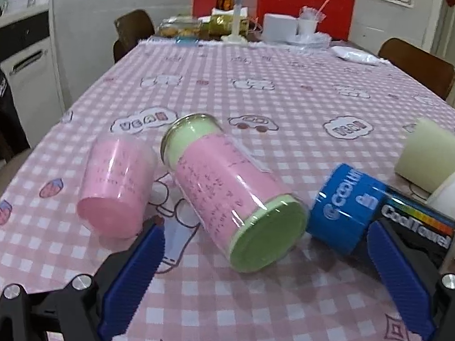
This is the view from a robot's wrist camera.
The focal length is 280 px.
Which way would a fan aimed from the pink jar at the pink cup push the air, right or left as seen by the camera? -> left
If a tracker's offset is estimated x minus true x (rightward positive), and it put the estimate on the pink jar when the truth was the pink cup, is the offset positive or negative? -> positive
